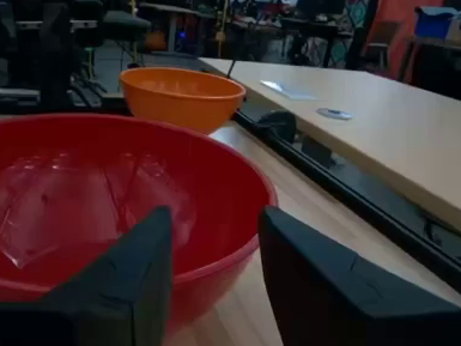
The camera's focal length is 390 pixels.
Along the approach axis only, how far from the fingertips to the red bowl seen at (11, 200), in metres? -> About 0.178 m.
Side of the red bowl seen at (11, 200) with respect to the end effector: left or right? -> Left.
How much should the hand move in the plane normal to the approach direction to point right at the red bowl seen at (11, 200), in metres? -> Left 0.143 m / down 0.087 m.
